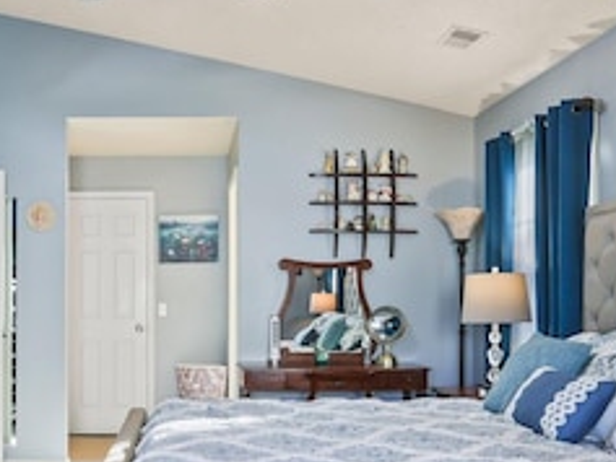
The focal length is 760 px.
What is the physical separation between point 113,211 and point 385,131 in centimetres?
242

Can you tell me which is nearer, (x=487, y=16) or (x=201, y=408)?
(x=201, y=408)

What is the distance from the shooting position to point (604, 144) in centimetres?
412

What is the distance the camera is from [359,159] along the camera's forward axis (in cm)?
541

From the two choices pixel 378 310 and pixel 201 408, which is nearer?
pixel 201 408

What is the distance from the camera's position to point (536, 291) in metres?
4.41

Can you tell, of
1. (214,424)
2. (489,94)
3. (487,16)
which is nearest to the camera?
(214,424)

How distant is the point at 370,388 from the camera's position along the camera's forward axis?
15.8 feet

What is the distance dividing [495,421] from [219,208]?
4.02 m

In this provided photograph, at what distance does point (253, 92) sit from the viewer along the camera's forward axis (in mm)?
5396

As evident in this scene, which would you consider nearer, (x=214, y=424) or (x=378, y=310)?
(x=214, y=424)

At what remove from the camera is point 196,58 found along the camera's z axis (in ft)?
17.6

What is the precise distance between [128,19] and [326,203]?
5.90ft

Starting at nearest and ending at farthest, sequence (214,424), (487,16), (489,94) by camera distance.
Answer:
1. (214,424)
2. (487,16)
3. (489,94)

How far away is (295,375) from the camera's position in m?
4.68

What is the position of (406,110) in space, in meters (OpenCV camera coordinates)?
(0.63, -0.82, 5.56)

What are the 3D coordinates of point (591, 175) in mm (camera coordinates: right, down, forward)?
(1372, -259, 4190)

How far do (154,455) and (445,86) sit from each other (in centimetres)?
361

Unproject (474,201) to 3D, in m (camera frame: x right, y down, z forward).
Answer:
(1.09, -0.18, 5.59)

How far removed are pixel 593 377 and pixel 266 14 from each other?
275 cm

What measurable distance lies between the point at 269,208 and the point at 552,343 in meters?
2.52

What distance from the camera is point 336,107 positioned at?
17.9 ft

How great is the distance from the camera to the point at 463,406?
135 inches
